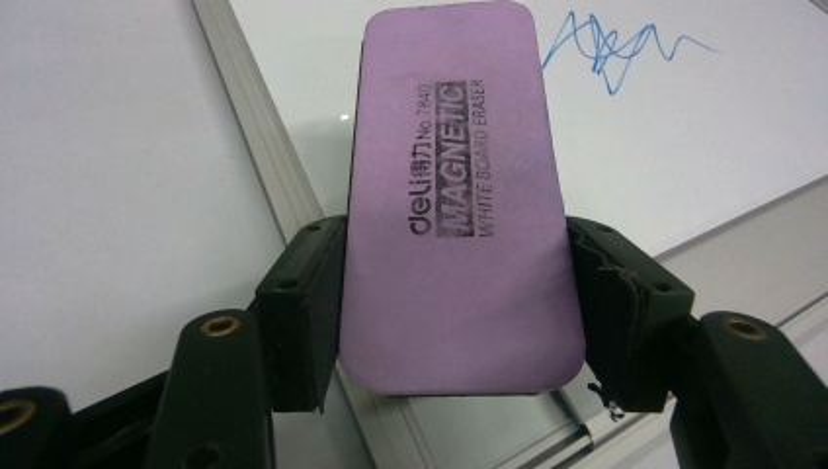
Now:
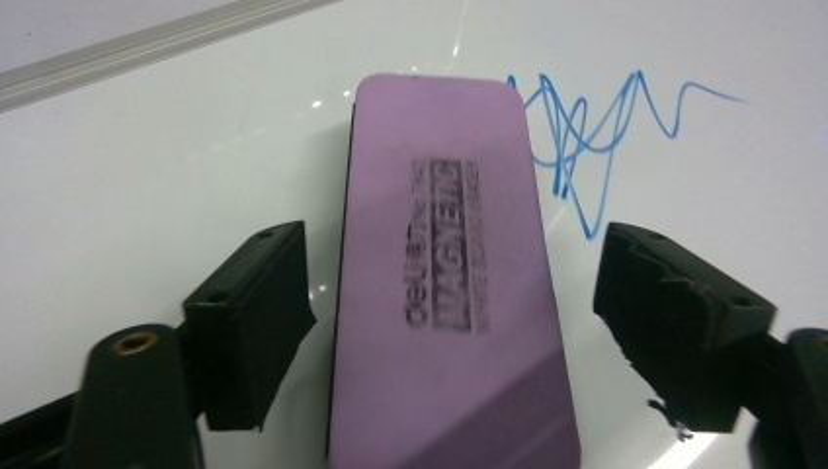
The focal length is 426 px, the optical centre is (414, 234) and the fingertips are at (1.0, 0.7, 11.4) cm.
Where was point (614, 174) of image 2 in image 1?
[629, 70]
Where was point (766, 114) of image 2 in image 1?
[732, 61]
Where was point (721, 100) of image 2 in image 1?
[704, 49]
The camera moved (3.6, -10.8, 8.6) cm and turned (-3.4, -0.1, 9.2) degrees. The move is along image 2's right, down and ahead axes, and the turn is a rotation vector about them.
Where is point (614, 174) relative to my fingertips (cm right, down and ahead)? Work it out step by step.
In image 1: (629, 70)
Lens distortion: small
Without the rotation = (629, 70) rotated by (3.4, 0.1, -9.2) degrees = (604, 7)
Shift in y = 7 − 174 = -167 px
Pixels from centre = 7 − 234 = -227 px
Depth = (focal length × move down − pixels from centre × move ahead) / shift = (426 × (-10.8) − (-227) × 8.6) / (-167) = (-4600.8 − (-1952.2)) / (-167) = -2648.6 / (-167) = 15.9 cm
Right of the camera = (x − centre x) × depth / focal length = (614 − 414) × 15.9 / 426 = 7.5 cm
Down from the camera = (y − centre y) × depth / focal length = (174 − 234) × 15.9 / 426 = -2.2 cm
From the fingertips = (right, down, depth) − fingertips = (7.5, -2.2, 15.9) − (1.0, 0.7, 11.4) = (6.5, -2.9, 4.5) cm
Between the fingers? no
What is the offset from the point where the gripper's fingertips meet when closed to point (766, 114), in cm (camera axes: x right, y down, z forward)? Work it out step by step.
In image 1: (732, 61)
Lens distortion: small
Without the rotation = (732, 61) rotated by (3.4, 0.1, -9.2) degrees = (708, -20)
Shift in y = -20 − 114 = -134 px
Pixels from centre = -20 − 234 = -254 px
Depth = (focal length × move down − pixels from centre × move ahead) / shift = (426 × (-10.8) − (-254) × 8.6) / (-134) = (-4600.8 − (-2184.4)) / (-134) = -2416.4 / (-134) = 18.0 cm
Right of the camera ≈ 15.1 cm
Down from the camera ≈ -5.2 cm
From the fingertips = (right, down, depth) − fingertips = (15.1, -5.2, 18.0) − (1.0, 0.7, 11.4) = (14.1, -5.9, 6.6) cm
Between the fingers? no
